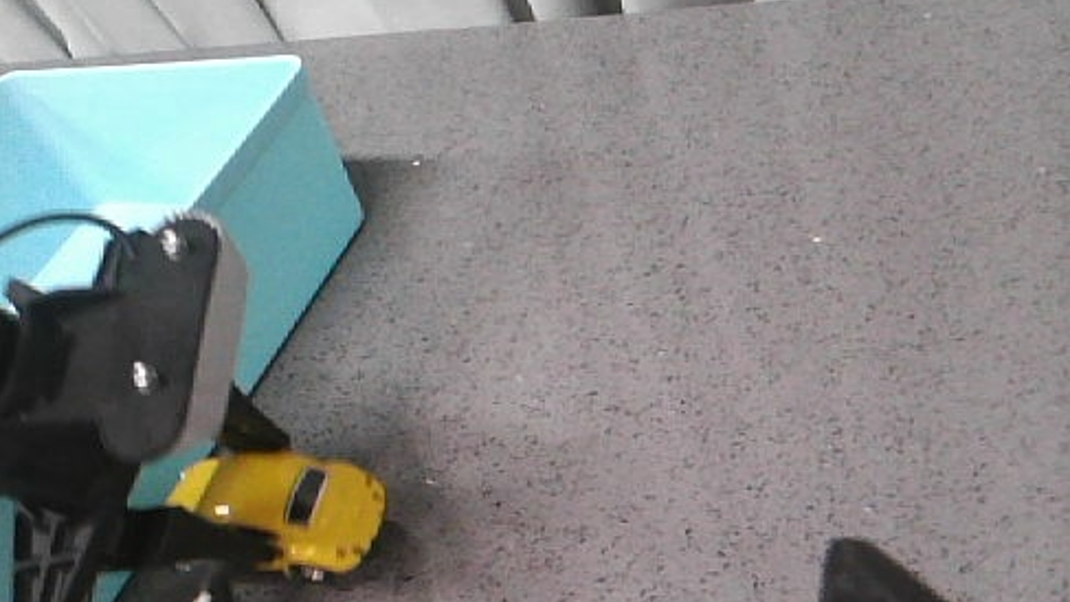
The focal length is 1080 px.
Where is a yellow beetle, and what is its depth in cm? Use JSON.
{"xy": [324, 508], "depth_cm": 42.5}
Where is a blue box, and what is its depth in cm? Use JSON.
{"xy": [231, 150], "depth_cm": 51.4}
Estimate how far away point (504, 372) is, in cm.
50.3
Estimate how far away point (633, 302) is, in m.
0.51
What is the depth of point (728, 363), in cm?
46.3
